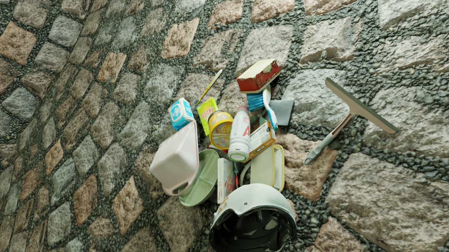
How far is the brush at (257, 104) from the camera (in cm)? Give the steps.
Edge pixels: (267, 85), (276, 130)
Actual size parallel to the image plane ≈ 15.4 cm
Apparent size = sqrt((276 - 267)^2 + (130 - 85)^2) = 46 px
Focal length ≈ 320 px
Distance = focal length * actual size / apparent size = 320 * 15.4 / 46 = 107.1 cm
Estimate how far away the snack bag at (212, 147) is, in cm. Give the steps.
Edge pixels: (207, 144), (227, 153)
Actual size parallel to the image plane ≈ 8.1 cm
Apparent size = sqrt((227 - 207)^2 + (153 - 144)^2) = 22 px
Distance = focal length * actual size / apparent size = 320 * 8.1 / 22 = 117.8 cm
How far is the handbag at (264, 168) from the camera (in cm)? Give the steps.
Edge pixels: (279, 144), (279, 191)
Actual size parallel to the image plane ≈ 15.6 cm
Apparent size = 191 - 144 = 47 px
Distance = focal length * actual size / apparent size = 320 * 15.6 / 47 = 106.2 cm
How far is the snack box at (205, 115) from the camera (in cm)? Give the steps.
Edge pixels: (198, 106), (208, 136)
Actual size parallel to the image plane ≈ 12.8 cm
Apparent size = sqrt((208 - 198)^2 + (136 - 106)^2) = 32 px
Distance = focal length * actual size / apparent size = 320 * 12.8 / 32 = 128.0 cm
